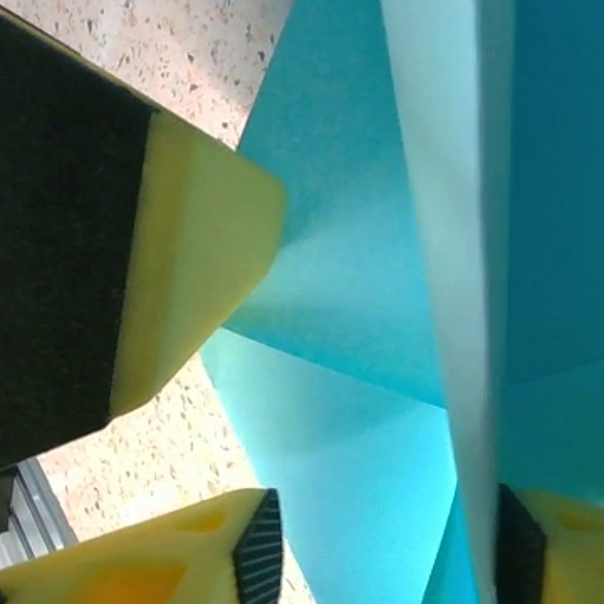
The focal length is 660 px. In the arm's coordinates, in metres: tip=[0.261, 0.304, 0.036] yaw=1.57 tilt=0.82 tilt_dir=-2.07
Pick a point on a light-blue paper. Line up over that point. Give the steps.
Light-blue paper: pixel (564, 218)
Going straight down, the gripper lands at: (457, 485)
Gap right in the image ≈ 0.015 m
Gap up in the image ≈ 0.043 m
Image right, in the arm's axes = (cos(yaw), sin(yaw)) = (cos(1.57), sin(1.57)) = (0.001, 1.000)
Image up, in the arm's axes = (-sin(yaw), cos(yaw)) = (-1.000, 0.001)
Move = gap right × image right + gap up × image up = 0.015 × (0.001, 1.000) + 0.043 × (-1.000, 0.001) = (-0.043, 0.015) m
New position = tip + move = (0.261, 0.304) + (-0.043, 0.015) = (0.218, 0.319) m
Distance to move = √((-0.043)² + 0.015²) = 0.046 m
Already lined up (within 0.02 m)? 0.046 ≥ 0.02, so no
